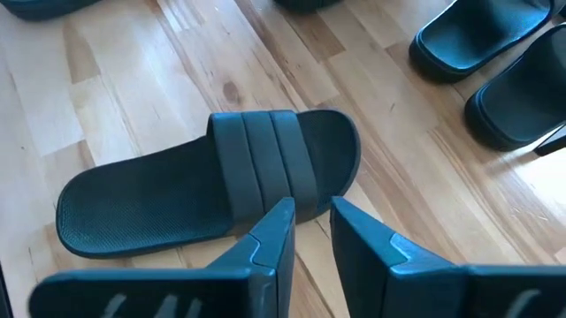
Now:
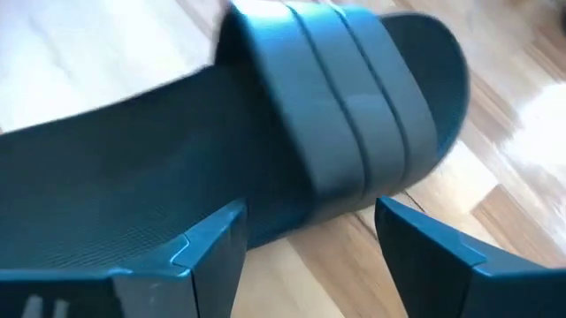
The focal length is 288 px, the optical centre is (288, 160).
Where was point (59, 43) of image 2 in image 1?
[126, 110]
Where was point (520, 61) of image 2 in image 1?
[423, 140]
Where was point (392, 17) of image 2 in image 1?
[319, 112]
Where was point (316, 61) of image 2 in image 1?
[247, 148]
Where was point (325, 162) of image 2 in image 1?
[240, 200]
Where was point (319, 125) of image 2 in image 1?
[240, 182]
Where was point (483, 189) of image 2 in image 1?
hidden
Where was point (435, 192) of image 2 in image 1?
hidden
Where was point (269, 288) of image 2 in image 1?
hidden
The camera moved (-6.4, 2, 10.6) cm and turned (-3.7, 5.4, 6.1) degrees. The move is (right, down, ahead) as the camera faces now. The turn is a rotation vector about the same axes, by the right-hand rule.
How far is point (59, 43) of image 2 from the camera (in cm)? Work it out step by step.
In image 1: (126, 110)
Lens distortion: small
Corrected for the turn = (126, 110) rotated by (3.7, -5.4, -6.1) degrees = (80, 107)
Parallax in y = 107 - 43 = 64 px
Pixels from centre = 107 - 160 = -53 px
Depth = (focal length * move down - pixels from centre * move ahead) / parallax = (288 * 2 - (-53) * 10.6) / 64 = (576 - (-561.8)) / 64 = 1137.8 / 64 = 17.8 cm
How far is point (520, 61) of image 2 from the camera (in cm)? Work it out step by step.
In image 1: (423, 140)
Lens distortion: small
Corrected for the turn = (423, 140) rotated by (3.7, -5.4, -6.1) degrees = (388, 110)
Parallax in x = 388 - 520 = -132 px
Pixels from centre = 388 - 288 = 100 px
Depth = (focal length * move right - pixels from centre * move ahead) / parallax = (288 * (-6.4) - 100 * 10.6) / (-132) = (-1843.2 - 1060) / (-132) = -2903.2 / (-132) = 22.0 cm
